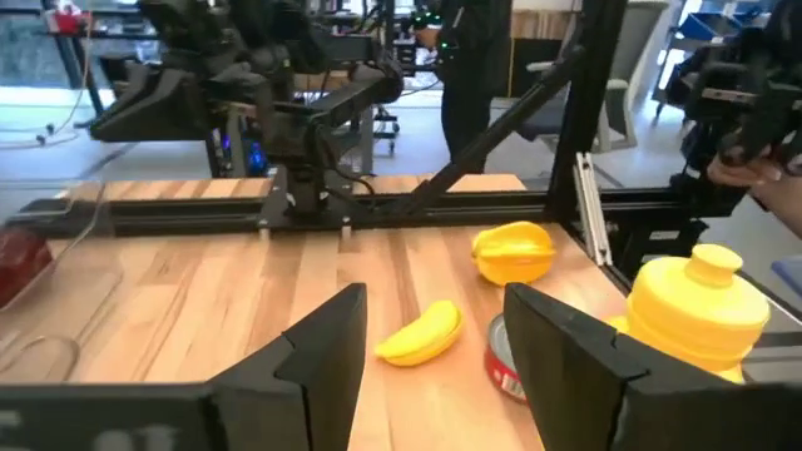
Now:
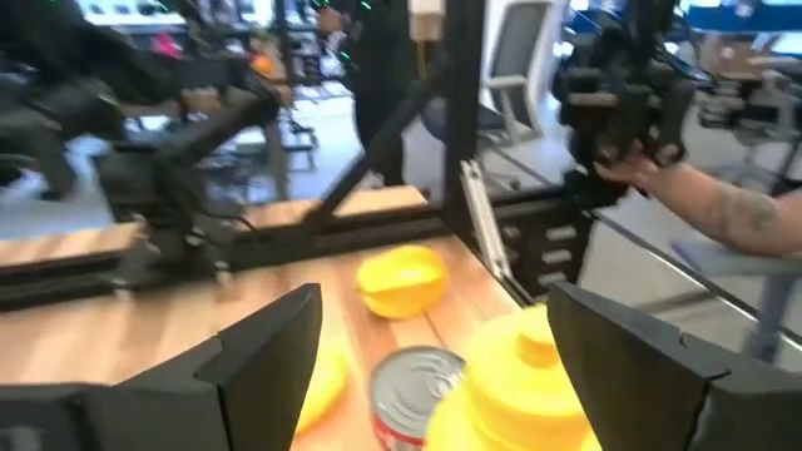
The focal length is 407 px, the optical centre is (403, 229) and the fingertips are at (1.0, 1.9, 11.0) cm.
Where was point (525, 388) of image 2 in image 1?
[696, 300]
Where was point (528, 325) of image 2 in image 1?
[708, 250]
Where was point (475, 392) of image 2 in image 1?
[638, 299]
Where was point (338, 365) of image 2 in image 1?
[454, 313]
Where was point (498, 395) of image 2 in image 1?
[665, 298]
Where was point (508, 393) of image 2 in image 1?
[676, 299]
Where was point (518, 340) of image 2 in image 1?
[689, 264]
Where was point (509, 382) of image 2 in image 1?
[677, 293]
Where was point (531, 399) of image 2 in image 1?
[702, 307]
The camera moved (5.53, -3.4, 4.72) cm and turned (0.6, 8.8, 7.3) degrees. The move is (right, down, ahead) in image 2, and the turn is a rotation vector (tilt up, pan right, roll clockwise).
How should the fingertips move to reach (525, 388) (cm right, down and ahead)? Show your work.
In image 1: (696, 300)
Lens distortion: small
Corrected for the turn = (696, 300) rotated by (-0.6, -8.8, -7.3) degrees = (616, 267)
Shift in y = 267 - 388 = -121 px
Pixels from centre = 267 - 229 = 38 px
Depth = (focal length × move down - pixels from centre × move ahead) / shift = (407 × (-3.4) - 38 × 4.72) / (-121) = (-1383.8 - 179.36) / (-121) = -1563.16 / (-121) = 12.9 cm
Right of the camera = (x - centre x) × depth / focal length = (525 - 403) × 12.9 / 407 = 3.9 cm
Down from the camera = (y - centre y) × depth / focal length = (388 - 229) × 12.9 / 407 = 5.0 cm
From the fingertips = (right, down, depth) - fingertips = (3.9, 5.0, 12.9) - (1.0, 1.9, 11.0) = (2.9, 3.1, 1.9) cm
Between the fingers? no
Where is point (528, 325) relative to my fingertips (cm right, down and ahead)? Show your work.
In image 1: (708, 250)
Lens distortion: small
Corrected for the turn = (708, 250) rotated by (-0.6, -8.8, -7.3) degrees = (620, 221)
Shift in y = 221 - 325 = -104 px
Pixels from centre = 221 - 229 = -8 px
Depth = (focal length × move down - pixels from centre × move ahead) / shift = (407 × (-3.4) - (-8) × 4.72) / (-104) = (-1383.8 - (-37.76)) / (-104) = -1346.04 / (-104) = 12.9 cm
Right of the camera = (x - centre x) × depth / focal length = (528 - 403) × 12.9 / 407 = 4.0 cm
Down from the camera = (y - centre y) × depth / focal length = (325 - 229) × 12.9 / 407 = 3.0 cm
From the fingertips = (right, down, depth) - fingertips = (4.0, 3.0, 12.9) - (1.0, 1.9, 11.0) = (3.0, 1.1, 1.9) cm
Between the fingers? maybe
